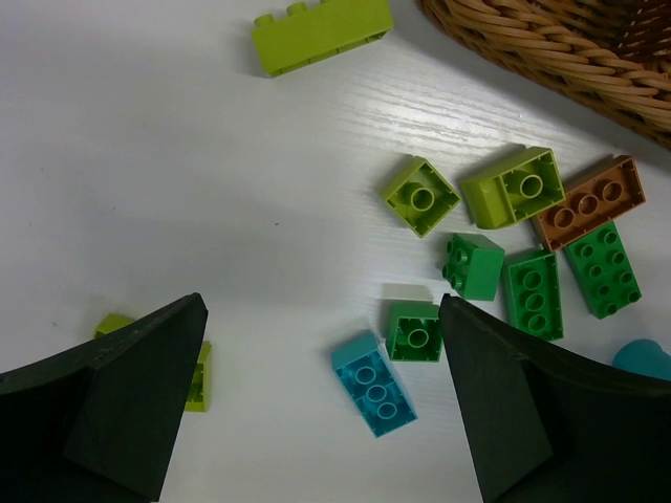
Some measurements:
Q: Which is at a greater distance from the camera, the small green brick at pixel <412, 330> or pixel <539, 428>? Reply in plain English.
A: Of the small green brick at pixel <412, 330> and pixel <539, 428>, the camera is farther from the small green brick at pixel <412, 330>.
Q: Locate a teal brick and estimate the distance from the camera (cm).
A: <374, 383>, 26 centimeters
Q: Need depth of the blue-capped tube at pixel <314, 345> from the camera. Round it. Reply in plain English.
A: I'd need a view that shows the blue-capped tube, and this one doesn't.
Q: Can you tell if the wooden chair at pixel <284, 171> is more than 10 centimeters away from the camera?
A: I can't answer that: there isn't a wooden chair in the photo.
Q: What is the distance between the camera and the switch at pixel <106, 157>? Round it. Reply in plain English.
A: I can't answer that: there isn't a switch in the photo.
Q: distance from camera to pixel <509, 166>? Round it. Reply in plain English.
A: The picture puts pixel <509, 166> at a depth of 23 centimeters.
